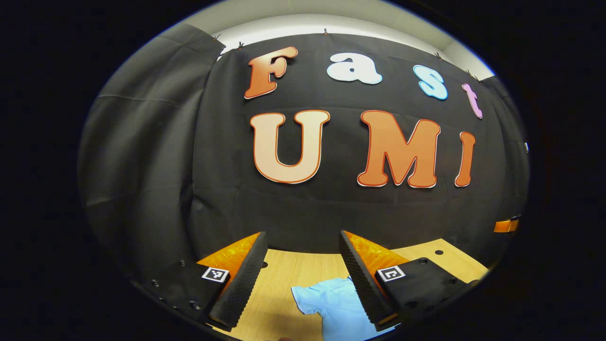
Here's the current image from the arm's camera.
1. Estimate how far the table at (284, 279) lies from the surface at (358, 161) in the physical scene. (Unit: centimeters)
roughly 56.8cm
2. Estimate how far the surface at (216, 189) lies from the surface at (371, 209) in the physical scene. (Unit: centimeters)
roughly 66.4cm
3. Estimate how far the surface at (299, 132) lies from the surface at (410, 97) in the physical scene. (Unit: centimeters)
roughly 54.1cm
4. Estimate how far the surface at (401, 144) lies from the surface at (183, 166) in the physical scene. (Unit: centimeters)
roughly 89.3cm
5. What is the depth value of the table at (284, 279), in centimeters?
I'd estimate 42.5cm.
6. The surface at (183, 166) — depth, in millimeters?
505mm, roughly.
